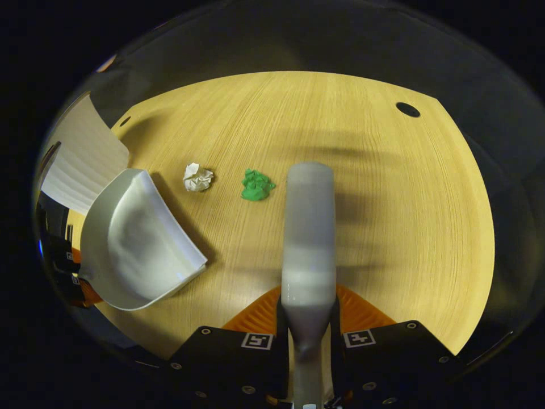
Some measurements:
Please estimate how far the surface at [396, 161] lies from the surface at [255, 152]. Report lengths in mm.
185 mm
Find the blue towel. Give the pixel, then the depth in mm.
Not visible
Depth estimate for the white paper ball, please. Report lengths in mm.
207 mm
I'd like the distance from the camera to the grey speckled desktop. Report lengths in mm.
Grey speckled desktop not visible
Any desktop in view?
Yes
